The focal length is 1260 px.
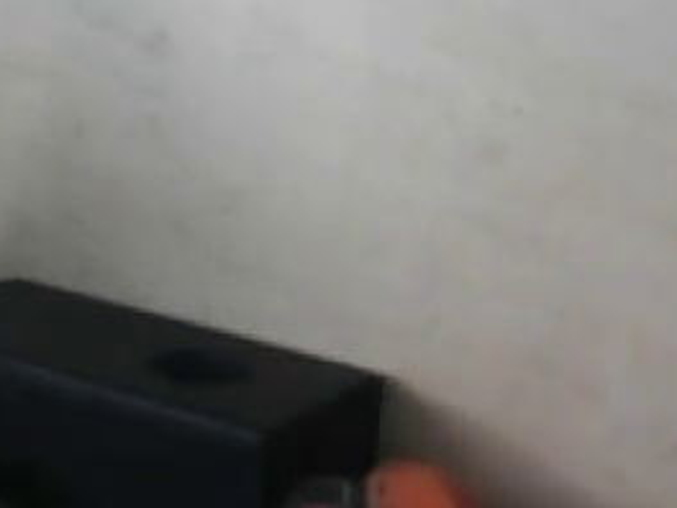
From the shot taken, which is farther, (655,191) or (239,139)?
(239,139)

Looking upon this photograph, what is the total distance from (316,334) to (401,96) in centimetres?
2.6

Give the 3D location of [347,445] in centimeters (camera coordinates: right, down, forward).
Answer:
(0.1, 1.8, 12.0)

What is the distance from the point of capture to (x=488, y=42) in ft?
0.374

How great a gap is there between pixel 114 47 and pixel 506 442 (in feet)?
0.194

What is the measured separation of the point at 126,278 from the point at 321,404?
3.5cm

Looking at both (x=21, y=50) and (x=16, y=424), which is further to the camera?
(x=21, y=50)

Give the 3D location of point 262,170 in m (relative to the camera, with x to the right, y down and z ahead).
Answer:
(-0.008, -0.009, 0.129)

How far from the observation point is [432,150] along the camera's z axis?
11.9 centimetres

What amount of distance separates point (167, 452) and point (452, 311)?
3.0cm

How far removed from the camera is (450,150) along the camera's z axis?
0.386ft

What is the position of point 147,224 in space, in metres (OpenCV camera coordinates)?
(-0.021, -0.003, 0.138)

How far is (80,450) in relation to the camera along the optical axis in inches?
4.57

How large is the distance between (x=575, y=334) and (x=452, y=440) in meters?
0.017

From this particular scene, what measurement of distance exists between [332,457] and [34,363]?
0.029 metres

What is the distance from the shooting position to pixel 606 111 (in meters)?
0.110

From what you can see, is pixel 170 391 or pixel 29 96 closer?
pixel 170 391

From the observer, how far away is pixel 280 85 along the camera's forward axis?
126 millimetres

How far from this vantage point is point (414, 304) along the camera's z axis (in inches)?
4.84

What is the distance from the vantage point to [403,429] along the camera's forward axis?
125 millimetres

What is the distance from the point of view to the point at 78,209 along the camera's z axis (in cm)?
14.3
